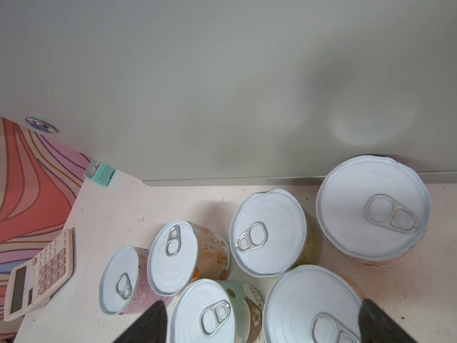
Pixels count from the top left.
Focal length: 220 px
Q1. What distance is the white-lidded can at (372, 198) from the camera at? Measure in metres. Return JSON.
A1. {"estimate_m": 0.158}

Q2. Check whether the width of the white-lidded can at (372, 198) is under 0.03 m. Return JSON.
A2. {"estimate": false}

